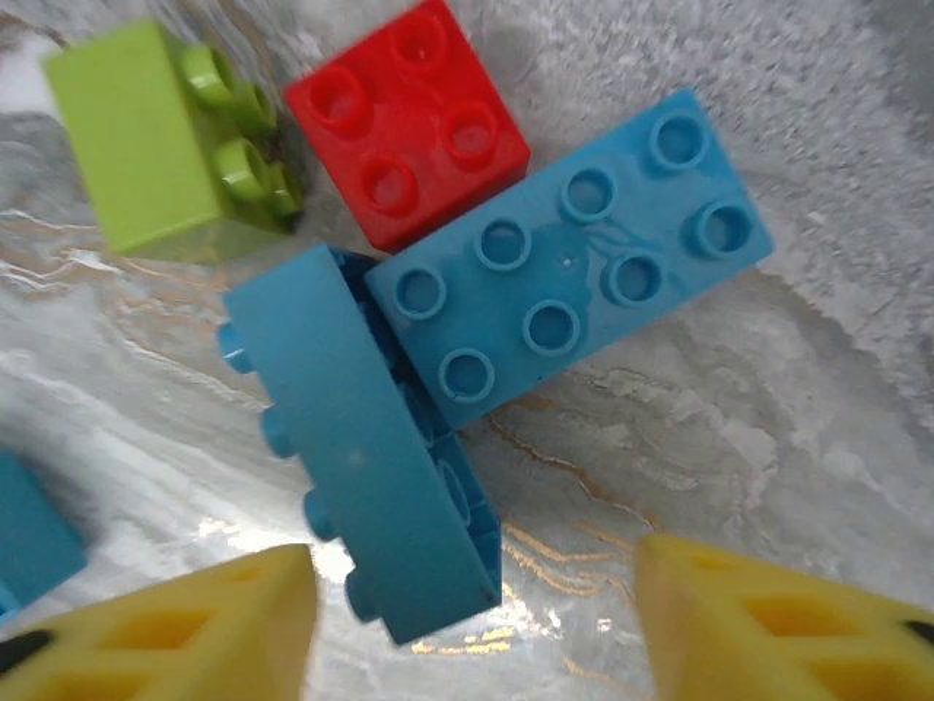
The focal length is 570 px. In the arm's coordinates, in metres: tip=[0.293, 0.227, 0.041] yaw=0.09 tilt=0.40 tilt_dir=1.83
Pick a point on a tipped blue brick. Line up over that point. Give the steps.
Tipped blue brick: at (367, 468)
Going straight down, the gripper lands at: (475, 567)
Offset right in the image ≈ -0.016 m
Offset up in the image ≈ 0.018 m
Image right, in the arm's axes = (cos(yaw), sin(yaw)) = (cos(0.09), sin(0.09)) = (0.996, 0.090)
Image up, in the arm's axes = (-sin(yaw), cos(yaw)) = (-0.090, 0.996)
Move = offset right × image right + offset up × image up = -0.016 × (0.996, 0.090) + 0.018 × (-0.090, 0.996) = (-0.018, 0.016) m
Goal = tip + move = (0.293, 0.227) + (-0.018, 0.016) = (0.275, 0.243) m
Distance to move = √((-0.018)² + 0.016²) = 0.024 m
Already lined up (within 0.02 m)? 0.024 ≥ 0.02, so no
